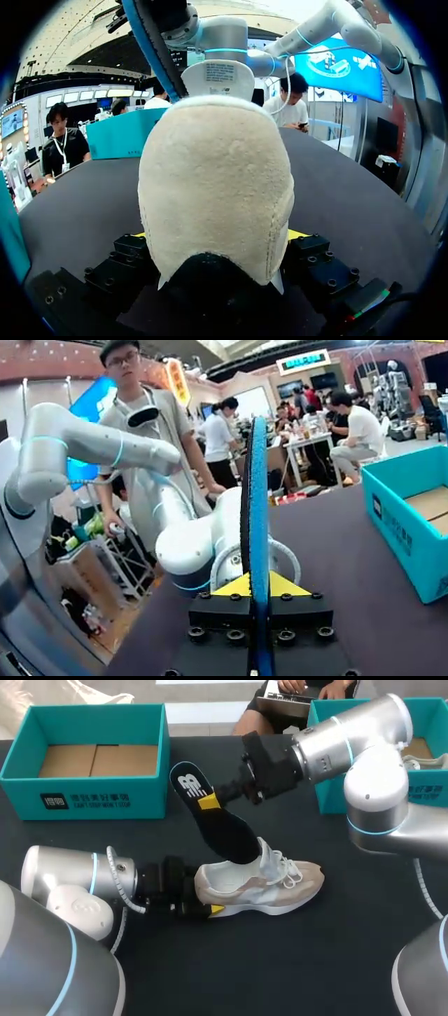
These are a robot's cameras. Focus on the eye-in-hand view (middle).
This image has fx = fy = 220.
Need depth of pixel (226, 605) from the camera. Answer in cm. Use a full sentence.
Pixel (226, 605) appears at a camera distance of 8.3 cm.
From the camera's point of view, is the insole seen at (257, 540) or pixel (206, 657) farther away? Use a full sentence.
Of pixel (206, 657) and the insole seen at (257, 540), the camera is farther from the insole seen at (257, 540).
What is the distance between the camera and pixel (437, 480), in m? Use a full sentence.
The range from the camera to pixel (437, 480) is 0.400 m.
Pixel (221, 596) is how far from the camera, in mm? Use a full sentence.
The distance between the lens and pixel (221, 596) is 89 mm.
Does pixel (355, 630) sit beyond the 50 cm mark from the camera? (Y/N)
N.
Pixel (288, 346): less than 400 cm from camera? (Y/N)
N.
